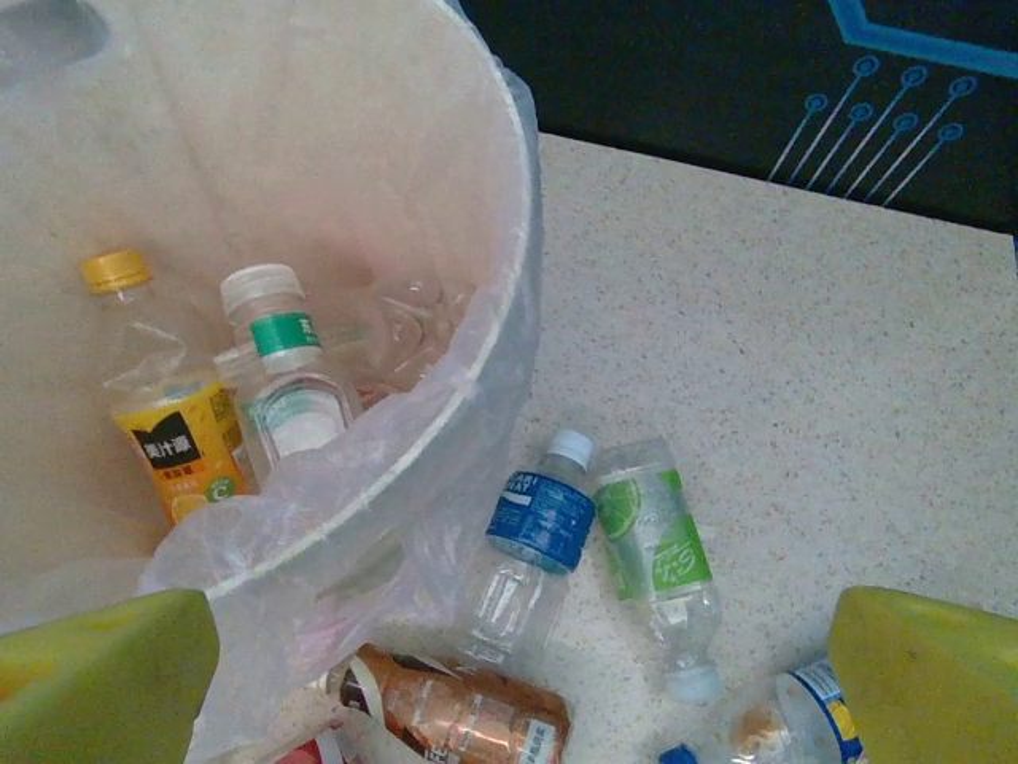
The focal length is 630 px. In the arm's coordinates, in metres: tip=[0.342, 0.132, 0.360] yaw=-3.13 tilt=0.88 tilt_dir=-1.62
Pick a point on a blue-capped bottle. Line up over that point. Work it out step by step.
Blue-capped bottle: pixel (517, 580)
Where the gripper would land: (485, 655)
Gap right in the picture ~ 0.018 m
Gap up in the picture ~ 0.043 m
Picture right, in the arm's axes = (cos(yaw), sin(yaw)) = (cos(-3.13), sin(-3.13)) = (-1.000, -0.012)
Picture up, in the arm's axes = (-sin(yaw), cos(yaw)) = (0.012, -1.000)
Move = gap right * picture right + gap up * picture up = 0.018 * (-1.000, -0.012) + 0.043 * (0.012, -1.000) = (-0.017, -0.043) m
Target = tip + move = (0.342, 0.132) + (-0.017, -0.043) = (0.325, 0.089) m
Distance to move = sqrt((-0.017)**2 + (-0.043)**2) = 0.046 m
Lined up before moving (within 0.02 m)? 0.046 >= 0.02, so no
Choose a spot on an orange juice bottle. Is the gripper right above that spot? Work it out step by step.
Orange juice bottle: pixel (167, 398)
Where the gripper would land: (485, 655)
Gap right in the picture ~ -0.174 m
Gap up in the picture ~ 0.126 m
Picture right, in the arm's axes = (cos(yaw), sin(yaw)) = (cos(-3.13), sin(-3.13)) = (-1.000, -0.012)
Picture up, in the arm's axes = (-sin(yaw), cos(yaw)) = (0.012, -1.000)
Move = gap right * picture right + gap up * picture up = -0.174 * (-1.000, -0.012) + 0.126 * (0.012, -1.000) = (0.176, -0.124) m
Target = tip + move = (0.342, 0.132) + (0.176, -0.124) = (0.518, 0.008) m
Distance to move = sqrt(0.176**2 + (-0.124)**2) = 0.215 m
Lined up (within 0.02 m)? 0.215 >= 0.02, so no
